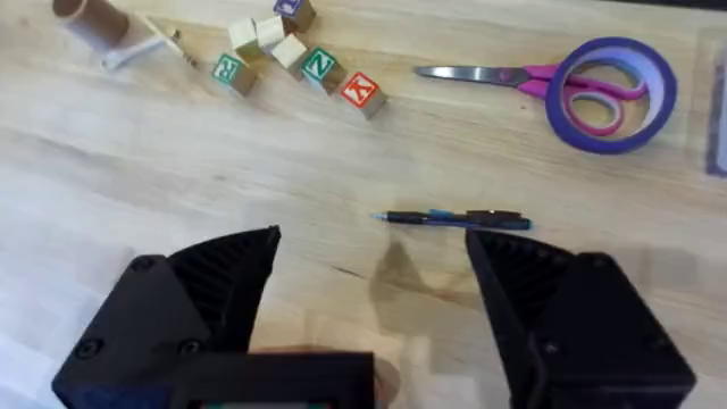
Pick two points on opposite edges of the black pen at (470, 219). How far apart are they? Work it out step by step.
Physical size ≈ 13.8 cm
Endpoints: (378, 218), (530, 220)
Size in the image = √((530 - 378)² + (220 - 218)²) = 152 px
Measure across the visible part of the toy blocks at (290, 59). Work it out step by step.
Physical size ≈ 3.2 cm
Endpoints: (283, 67), (304, 45)
Size in the image = √((304 - 283)² + (67 - 45)²) = 30 px
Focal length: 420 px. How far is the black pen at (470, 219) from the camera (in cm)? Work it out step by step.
Distance from the camera = focal length × physical size / size in the image = 420 × 13.8 / 152 = 38.1 cm
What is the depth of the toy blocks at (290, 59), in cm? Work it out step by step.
Distance from the camera = focal length × physical size / size in the image = 420 × 3.2 / 30 = 44.8 cm
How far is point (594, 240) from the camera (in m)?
0.357
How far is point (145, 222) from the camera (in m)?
0.467
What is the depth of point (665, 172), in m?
0.356
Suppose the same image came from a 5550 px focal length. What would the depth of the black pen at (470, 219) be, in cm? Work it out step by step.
Distance from the camera = focal length × physical size / size in the image = 5550 × 13.8 / 152 = 503.9 cm
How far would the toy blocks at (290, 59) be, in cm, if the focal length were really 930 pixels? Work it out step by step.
Distance from the camera = focal length × physical size / size in the image = 930 × 3.2 / 30 = 99.2 cm
